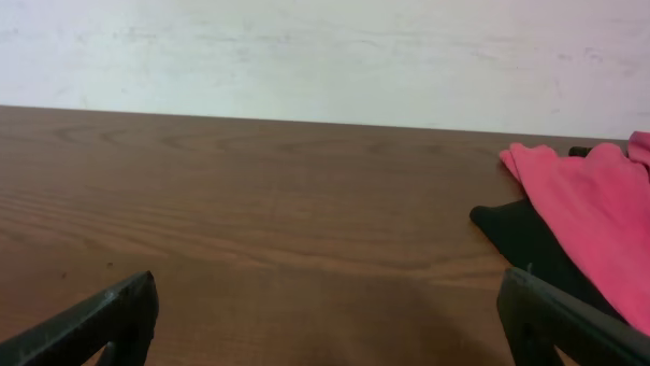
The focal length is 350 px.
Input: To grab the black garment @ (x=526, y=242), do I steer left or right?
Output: The black garment @ (x=526, y=242) lies to the gripper's right.
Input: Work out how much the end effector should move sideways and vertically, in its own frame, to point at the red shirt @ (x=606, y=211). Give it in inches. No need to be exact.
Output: The in-plane displacement from the gripper axis to the red shirt @ (x=606, y=211) amounts to 12 in to the right and 5 in down.
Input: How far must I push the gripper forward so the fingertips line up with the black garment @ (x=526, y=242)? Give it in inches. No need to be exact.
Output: The forward offset of the black garment @ (x=526, y=242) from the gripper's fingertips along the tool axis is 8 in.
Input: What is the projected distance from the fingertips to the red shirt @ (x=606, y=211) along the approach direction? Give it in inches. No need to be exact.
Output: For the fingertips to be even with the red shirt @ (x=606, y=211), the arm must advance 10 in.
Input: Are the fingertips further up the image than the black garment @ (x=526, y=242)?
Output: No.
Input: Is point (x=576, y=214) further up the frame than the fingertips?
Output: Yes.
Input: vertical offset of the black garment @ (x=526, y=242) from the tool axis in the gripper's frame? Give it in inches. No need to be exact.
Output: In the gripper's own frame, the vertical correction needed to align with the black garment @ (x=526, y=242) is 5 in down.
